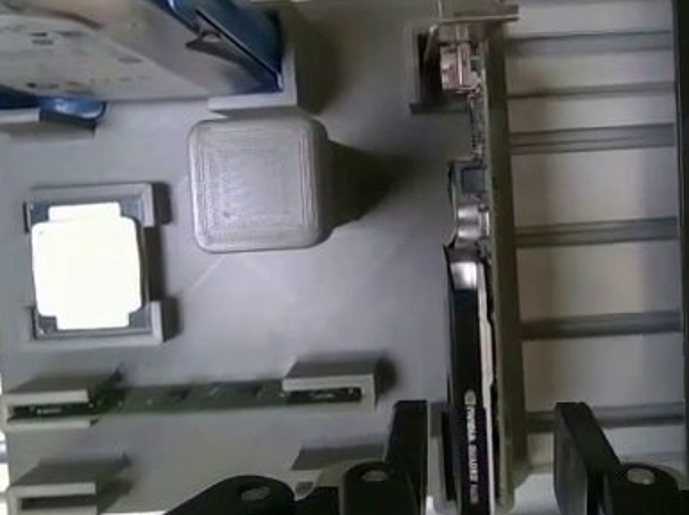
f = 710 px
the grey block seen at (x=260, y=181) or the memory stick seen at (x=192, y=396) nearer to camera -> grey block
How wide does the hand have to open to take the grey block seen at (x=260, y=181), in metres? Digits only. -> 0.028
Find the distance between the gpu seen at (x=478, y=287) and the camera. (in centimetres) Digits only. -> 21.6
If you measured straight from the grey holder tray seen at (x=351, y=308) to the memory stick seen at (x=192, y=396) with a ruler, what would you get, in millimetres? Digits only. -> 72
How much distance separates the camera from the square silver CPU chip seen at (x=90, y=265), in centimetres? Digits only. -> 27.6
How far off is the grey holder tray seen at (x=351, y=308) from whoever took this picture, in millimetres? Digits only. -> 291
